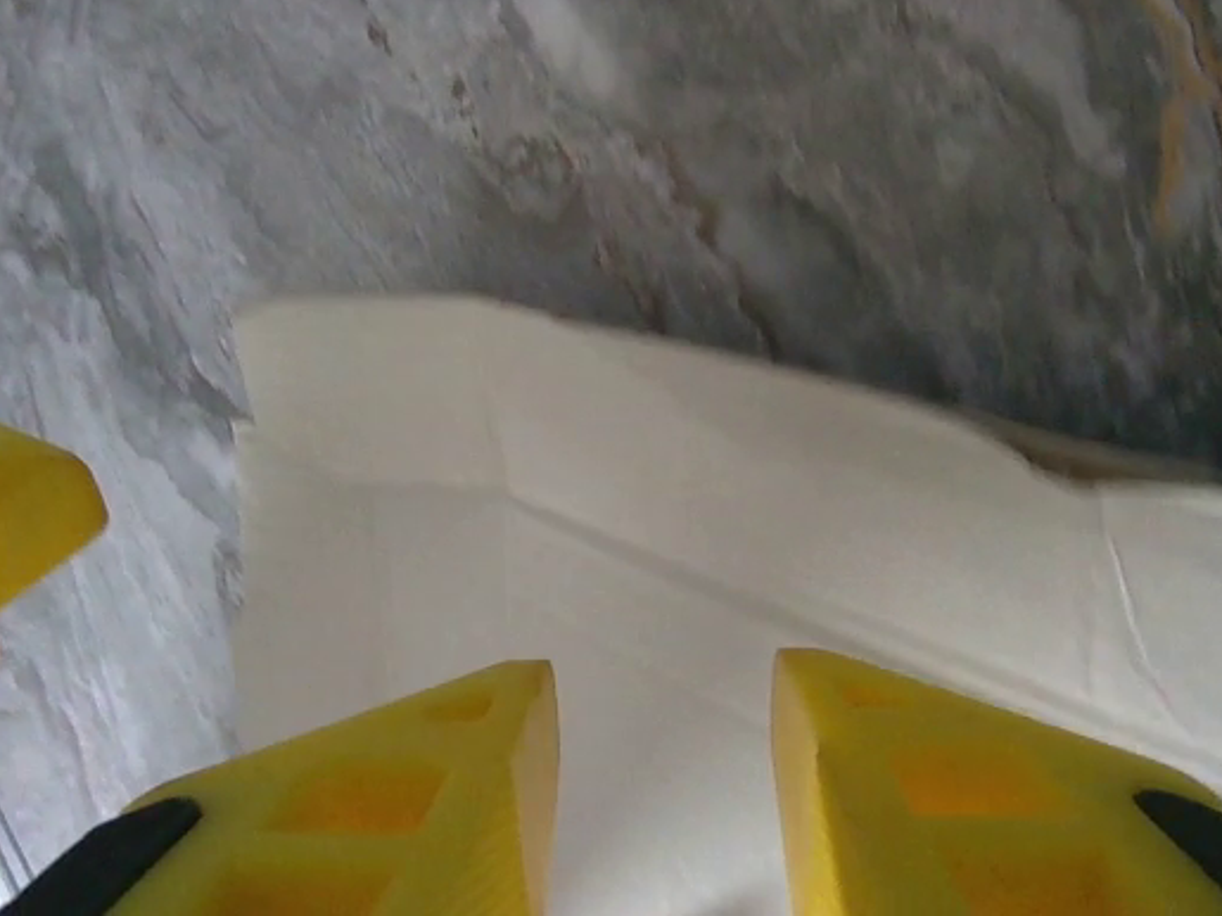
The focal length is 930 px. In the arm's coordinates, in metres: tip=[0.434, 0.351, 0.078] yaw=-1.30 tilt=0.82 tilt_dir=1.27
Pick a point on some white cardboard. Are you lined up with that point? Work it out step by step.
White cardboard: at (850, 499)
Spot straight below the gripper: (892, 591)
Offset right in the image ≈ -0.006 m
Offset up in the image ≈ 0.012 m
Image right, in the arm's axes = (cos(yaw), sin(yaw)) = (cos(-1.30), sin(-1.30)) = (0.267, -0.964)
Image up, in the arm's axes = (-sin(yaw), cos(yaw)) = (0.964, 0.267)
Move = offset right · image right + offset up · image up = -0.006 · (0.267, -0.964) + 0.012 · (0.964, 0.267) = (0.010, 0.009) m
Goal = tip + move = (0.434, 0.351) + (0.010, 0.009) = (0.444, 0.360) m
Distance to move = √(0.010² + 0.009²) = 0.013 m
Lined up (within 0.02 m)? 0.013 < 0.02, so yes
